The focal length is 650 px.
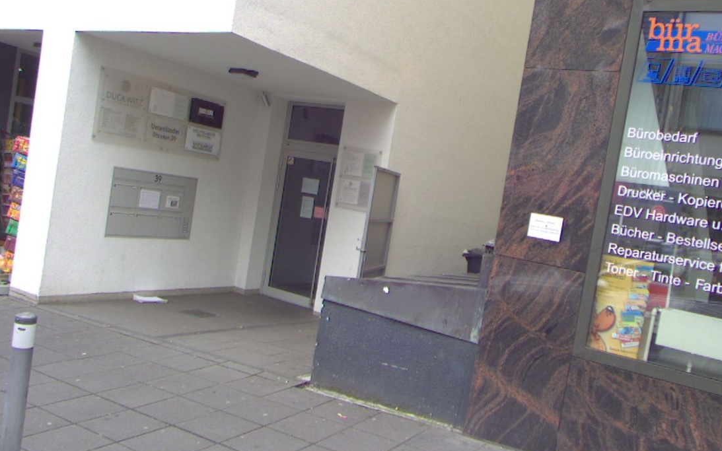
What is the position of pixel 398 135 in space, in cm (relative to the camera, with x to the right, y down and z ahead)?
(50, -113, 856)

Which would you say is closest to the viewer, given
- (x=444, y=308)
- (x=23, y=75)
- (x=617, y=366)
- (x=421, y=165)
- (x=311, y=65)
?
(x=617, y=366)

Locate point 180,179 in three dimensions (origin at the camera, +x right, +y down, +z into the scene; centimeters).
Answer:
(-237, -59, 860)

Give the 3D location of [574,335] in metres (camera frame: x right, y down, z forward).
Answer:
(1.33, 0.66, 4.02)

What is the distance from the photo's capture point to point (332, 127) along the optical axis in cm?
1123

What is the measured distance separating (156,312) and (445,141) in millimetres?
4765

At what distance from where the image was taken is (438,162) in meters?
9.70

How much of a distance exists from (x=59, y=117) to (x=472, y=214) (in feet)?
21.5

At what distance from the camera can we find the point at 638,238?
12.8ft

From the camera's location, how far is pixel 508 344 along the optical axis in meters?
4.24

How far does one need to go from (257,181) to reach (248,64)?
258cm

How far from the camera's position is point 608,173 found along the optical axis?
12.9 ft

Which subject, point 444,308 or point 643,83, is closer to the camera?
point 643,83

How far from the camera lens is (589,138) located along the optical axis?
13.3ft

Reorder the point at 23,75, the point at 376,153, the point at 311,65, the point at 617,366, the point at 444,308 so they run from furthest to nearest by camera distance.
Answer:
1. the point at 23,75
2. the point at 376,153
3. the point at 311,65
4. the point at 444,308
5. the point at 617,366

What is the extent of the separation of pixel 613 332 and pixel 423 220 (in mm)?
5616

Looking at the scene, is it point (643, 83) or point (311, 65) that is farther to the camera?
point (311, 65)

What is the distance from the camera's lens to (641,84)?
4.17 metres

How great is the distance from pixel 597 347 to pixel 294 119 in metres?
6.82

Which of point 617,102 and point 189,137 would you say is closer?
point 617,102

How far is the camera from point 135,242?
8.15 m

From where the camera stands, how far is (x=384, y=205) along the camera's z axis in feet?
26.6

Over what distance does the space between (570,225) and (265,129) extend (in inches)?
249
